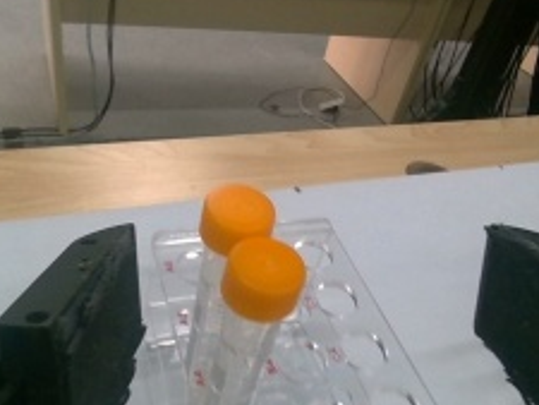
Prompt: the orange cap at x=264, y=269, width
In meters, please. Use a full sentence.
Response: The orange cap at x=264, y=269 is approximately 0.020 meters in width.

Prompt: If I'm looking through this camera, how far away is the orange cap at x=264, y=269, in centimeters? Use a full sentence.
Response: Measured from the camera, the orange cap at x=264, y=269 is 12.9 centimeters away.

